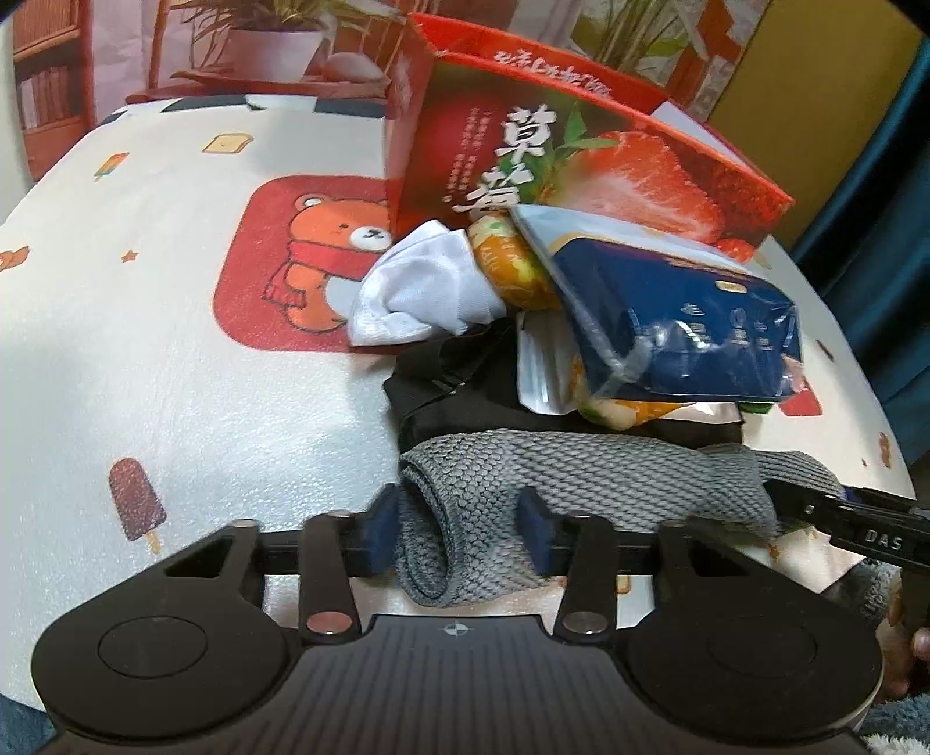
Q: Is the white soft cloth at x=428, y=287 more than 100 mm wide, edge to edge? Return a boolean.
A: False
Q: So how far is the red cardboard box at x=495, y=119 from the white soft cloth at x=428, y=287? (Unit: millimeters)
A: 99 mm.
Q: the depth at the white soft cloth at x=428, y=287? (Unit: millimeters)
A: 196 mm.
